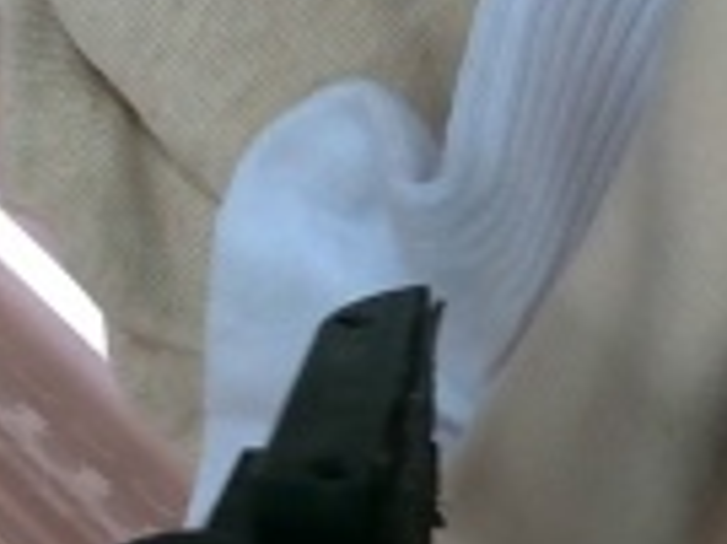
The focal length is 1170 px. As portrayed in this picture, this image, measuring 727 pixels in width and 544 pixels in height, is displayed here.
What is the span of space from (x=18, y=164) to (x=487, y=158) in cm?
6.1

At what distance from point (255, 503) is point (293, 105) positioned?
0.213ft

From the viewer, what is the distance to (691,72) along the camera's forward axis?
100 mm

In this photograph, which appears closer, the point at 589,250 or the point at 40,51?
the point at 589,250

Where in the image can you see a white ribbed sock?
[648,8]

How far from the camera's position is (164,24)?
0.444 feet

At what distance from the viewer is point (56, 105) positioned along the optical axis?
0.143m

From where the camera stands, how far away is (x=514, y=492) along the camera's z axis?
0.093 meters

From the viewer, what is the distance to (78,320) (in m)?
0.163

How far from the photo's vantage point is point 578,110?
119mm

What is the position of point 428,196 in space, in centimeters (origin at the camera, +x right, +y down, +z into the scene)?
(0.7, -0.7, 11.7)

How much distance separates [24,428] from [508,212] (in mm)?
82

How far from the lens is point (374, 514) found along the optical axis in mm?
74

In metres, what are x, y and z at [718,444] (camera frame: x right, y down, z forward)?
(0.027, 0.013, 0.086)

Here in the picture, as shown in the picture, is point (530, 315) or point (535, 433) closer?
point (535, 433)

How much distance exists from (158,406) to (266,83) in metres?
0.046

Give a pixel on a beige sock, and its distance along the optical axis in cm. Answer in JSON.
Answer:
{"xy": [713, 315], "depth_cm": 9.0}

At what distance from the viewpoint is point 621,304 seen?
10.3cm
